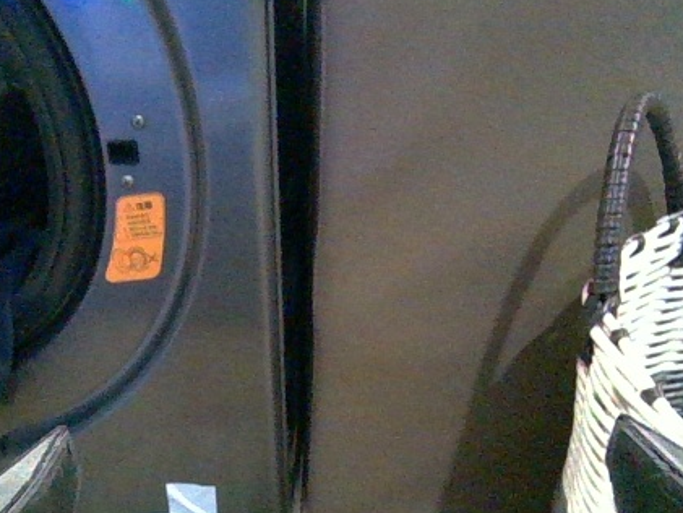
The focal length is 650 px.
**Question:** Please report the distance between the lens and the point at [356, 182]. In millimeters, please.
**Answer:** 326 mm

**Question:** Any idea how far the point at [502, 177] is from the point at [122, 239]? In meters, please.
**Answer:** 0.197 m

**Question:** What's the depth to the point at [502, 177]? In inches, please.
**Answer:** 12.1 in

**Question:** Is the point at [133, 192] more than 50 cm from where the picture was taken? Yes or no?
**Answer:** no

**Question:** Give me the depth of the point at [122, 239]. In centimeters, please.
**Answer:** 34.3 cm

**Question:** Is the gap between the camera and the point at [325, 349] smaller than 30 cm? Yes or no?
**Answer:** no

